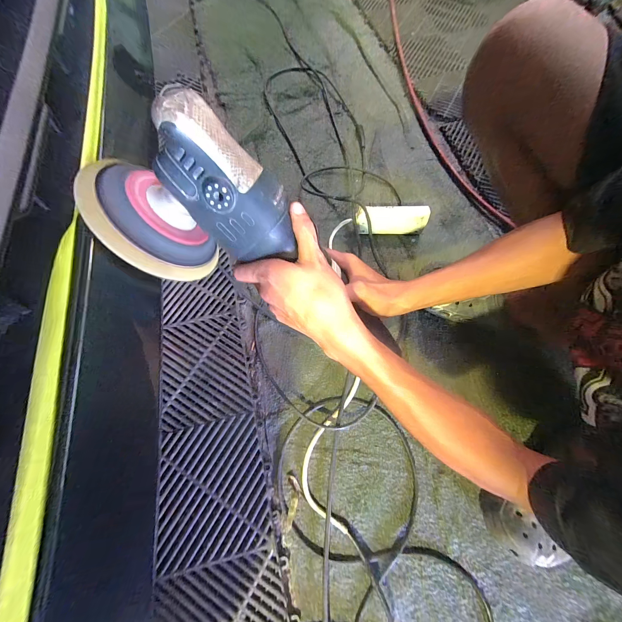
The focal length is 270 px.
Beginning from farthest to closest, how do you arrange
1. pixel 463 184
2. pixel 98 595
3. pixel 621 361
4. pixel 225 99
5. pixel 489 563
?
pixel 225 99, pixel 463 184, pixel 489 563, pixel 98 595, pixel 621 361

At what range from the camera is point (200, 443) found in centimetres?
46.2

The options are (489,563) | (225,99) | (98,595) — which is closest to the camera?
(98,595)

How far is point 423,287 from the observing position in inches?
13.15

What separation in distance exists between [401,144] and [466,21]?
614mm

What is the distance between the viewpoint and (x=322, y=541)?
42.6 centimetres

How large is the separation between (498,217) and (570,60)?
40.8 cm

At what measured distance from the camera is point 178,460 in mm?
451

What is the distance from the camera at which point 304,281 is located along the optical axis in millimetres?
258

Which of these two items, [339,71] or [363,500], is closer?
[363,500]

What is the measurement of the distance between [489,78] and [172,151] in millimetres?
372

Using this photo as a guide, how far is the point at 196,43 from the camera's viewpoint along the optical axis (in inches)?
35.19

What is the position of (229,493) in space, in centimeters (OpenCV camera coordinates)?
(-13.5, 30.0, 43.7)

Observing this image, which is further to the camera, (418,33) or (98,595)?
(418,33)

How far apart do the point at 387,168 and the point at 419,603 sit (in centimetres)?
87.4

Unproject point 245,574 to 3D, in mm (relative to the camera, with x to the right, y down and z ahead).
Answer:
(-99, 399, 402)

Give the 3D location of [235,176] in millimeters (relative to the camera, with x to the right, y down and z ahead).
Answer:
(-67, -118, 234)

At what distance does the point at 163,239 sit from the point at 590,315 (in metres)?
0.46

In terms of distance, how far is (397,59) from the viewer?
867 millimetres

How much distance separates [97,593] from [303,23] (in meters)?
1.52

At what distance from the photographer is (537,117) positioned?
322 millimetres

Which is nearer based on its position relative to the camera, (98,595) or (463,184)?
(98,595)

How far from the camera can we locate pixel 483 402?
1.638ft
